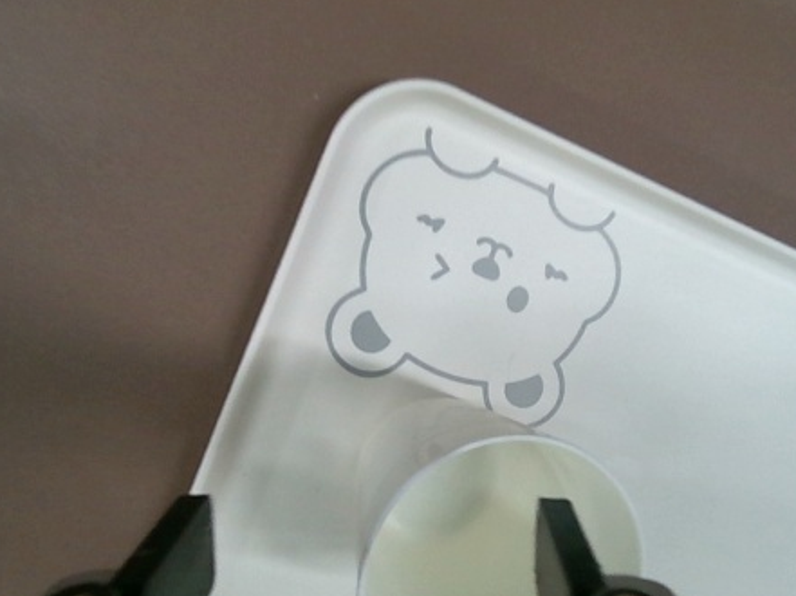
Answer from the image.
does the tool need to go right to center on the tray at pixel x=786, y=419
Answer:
yes
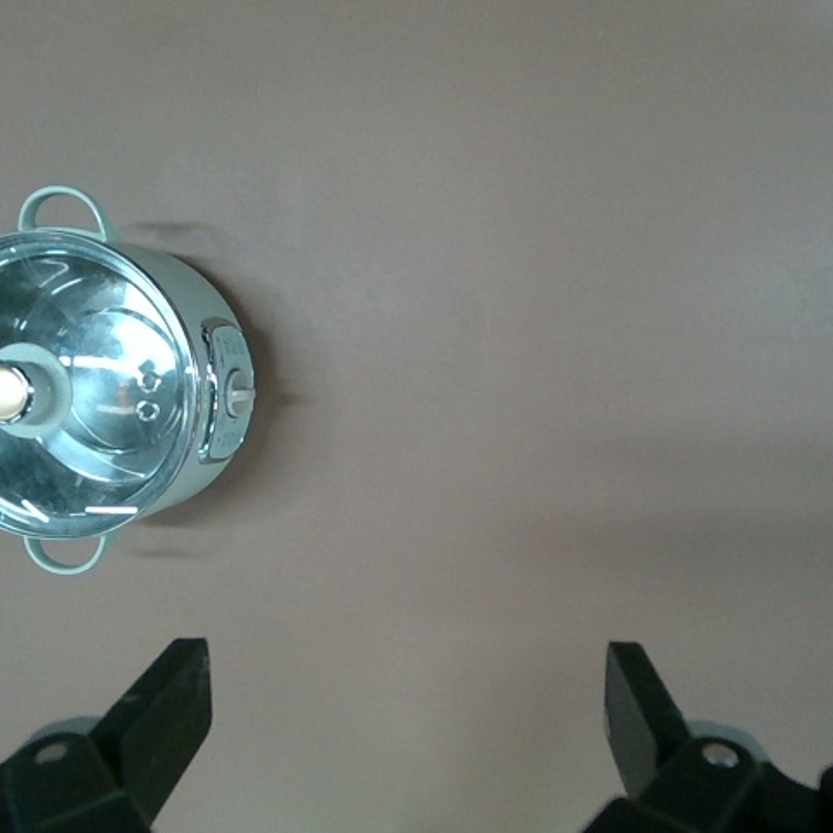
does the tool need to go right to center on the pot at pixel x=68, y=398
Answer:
no
